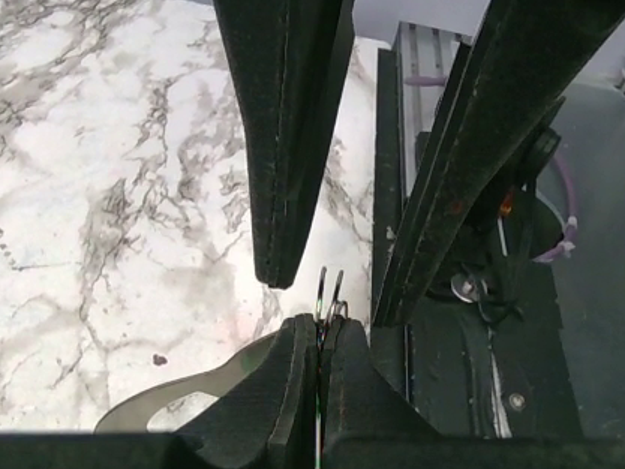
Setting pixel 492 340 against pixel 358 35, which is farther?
pixel 358 35

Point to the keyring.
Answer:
(331, 292)

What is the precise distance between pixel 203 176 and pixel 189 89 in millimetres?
120

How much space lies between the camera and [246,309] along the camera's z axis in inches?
16.63

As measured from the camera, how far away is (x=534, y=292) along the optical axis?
0.471 metres

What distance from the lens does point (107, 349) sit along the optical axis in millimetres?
385

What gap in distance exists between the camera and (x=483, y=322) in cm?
44.2

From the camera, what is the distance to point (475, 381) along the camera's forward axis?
41.0 cm

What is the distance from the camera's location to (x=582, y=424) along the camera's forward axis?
397 mm

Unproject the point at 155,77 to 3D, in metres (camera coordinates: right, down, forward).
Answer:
(-0.150, -0.151, 0.581)

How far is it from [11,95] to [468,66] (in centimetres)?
53.3

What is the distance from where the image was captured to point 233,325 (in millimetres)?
411

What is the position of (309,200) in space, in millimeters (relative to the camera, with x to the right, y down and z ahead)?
(-1, -8, 133)

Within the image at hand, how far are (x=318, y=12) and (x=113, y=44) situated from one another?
564 millimetres

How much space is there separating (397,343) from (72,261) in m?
0.240

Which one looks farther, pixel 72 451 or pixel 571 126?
pixel 571 126

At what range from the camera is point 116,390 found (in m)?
0.368

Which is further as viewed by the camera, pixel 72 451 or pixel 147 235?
pixel 147 235
